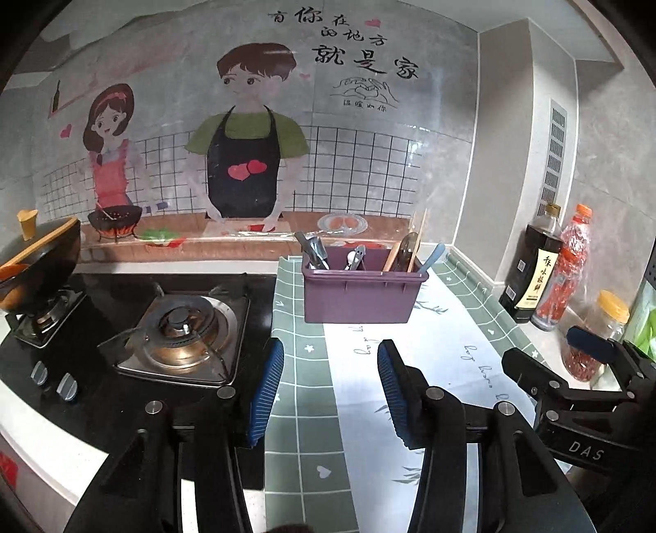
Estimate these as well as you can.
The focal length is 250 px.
Along the viewing direction, how far away is the point at (499, 168)? Use centimetres. Leave out the unit.
=> 43
Range to the point at (145, 267)? Use centimetres. Leave out the unit.
=> 52
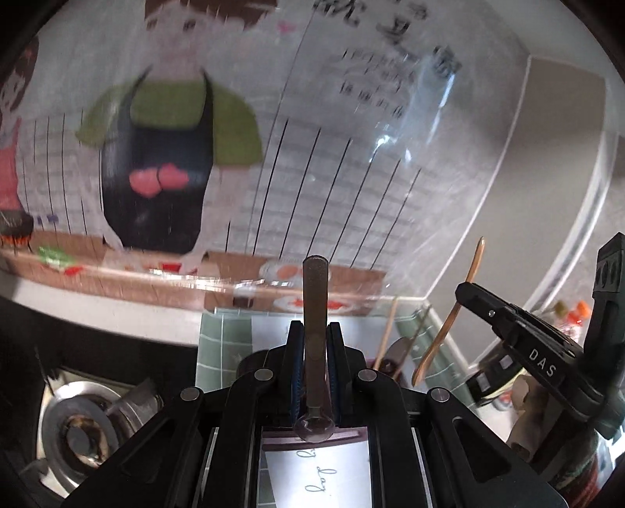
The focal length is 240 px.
Along the viewing direction, how far away is the point at (335, 194)? Use centimetres. Leave out the unit.
=> 32
Range to the point at (349, 123)? Use centimetres. Leave out the unit.
=> 26
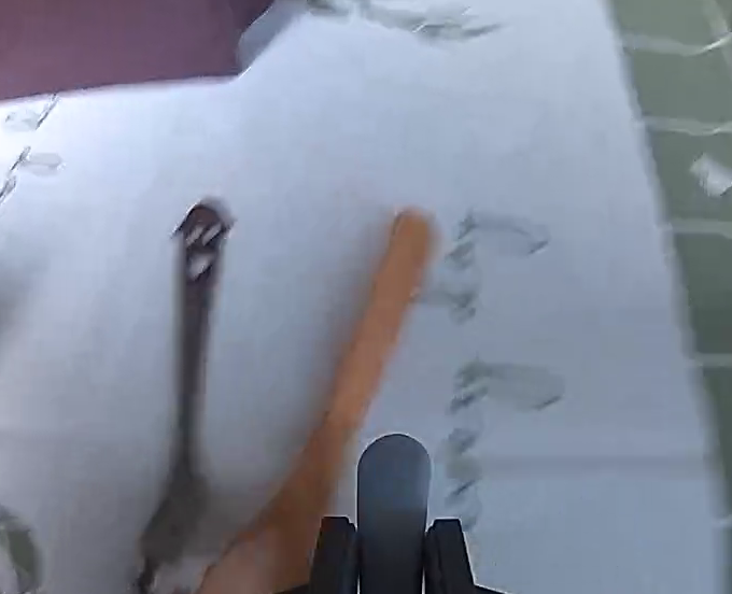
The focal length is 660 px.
Along the viewing direction, how far away is the point at (70, 204)? Use centimetres. Leave out the unit.
=> 22
Range to the point at (196, 287)? Use centimetres. Leave out the unit.
=> 19
